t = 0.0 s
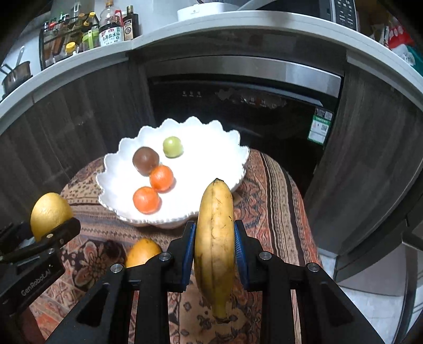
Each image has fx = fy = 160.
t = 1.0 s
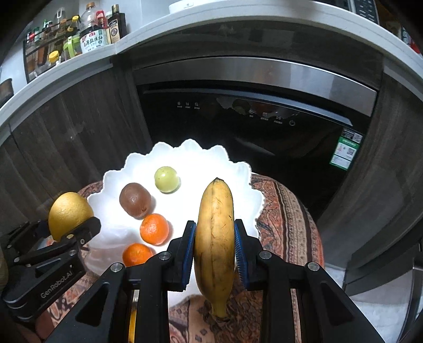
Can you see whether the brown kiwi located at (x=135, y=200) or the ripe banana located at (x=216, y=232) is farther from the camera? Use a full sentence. Between the brown kiwi located at (x=135, y=200) and the ripe banana located at (x=216, y=232), the one lying at greater depth is the brown kiwi.
